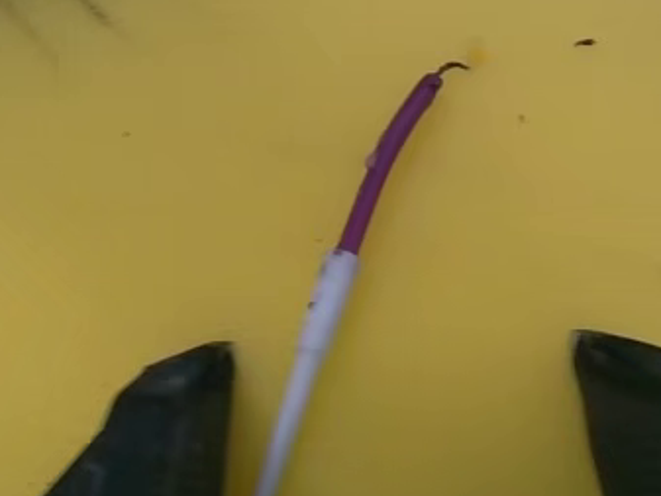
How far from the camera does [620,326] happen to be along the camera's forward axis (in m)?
0.11

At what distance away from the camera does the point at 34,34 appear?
133 mm

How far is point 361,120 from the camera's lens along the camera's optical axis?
0.12m

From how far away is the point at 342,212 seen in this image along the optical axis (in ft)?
0.38

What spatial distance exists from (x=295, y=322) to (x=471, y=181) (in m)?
0.04

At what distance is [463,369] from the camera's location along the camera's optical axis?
0.341ft

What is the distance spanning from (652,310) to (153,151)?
7.9cm

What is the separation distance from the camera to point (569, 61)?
0.13 m

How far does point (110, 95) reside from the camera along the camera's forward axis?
126mm

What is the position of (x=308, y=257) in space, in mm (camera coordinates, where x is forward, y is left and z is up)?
(111, 3, -2)

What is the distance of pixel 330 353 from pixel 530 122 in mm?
52

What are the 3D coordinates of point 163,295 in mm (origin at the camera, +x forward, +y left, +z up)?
(108, 23, -7)

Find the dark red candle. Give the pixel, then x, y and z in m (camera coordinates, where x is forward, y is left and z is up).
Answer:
[338,257], at (0.109, -0.001, -0.002)

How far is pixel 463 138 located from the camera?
122 millimetres

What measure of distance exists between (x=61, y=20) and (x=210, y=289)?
0.06 m

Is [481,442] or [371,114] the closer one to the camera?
[481,442]

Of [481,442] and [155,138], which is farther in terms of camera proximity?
[155,138]
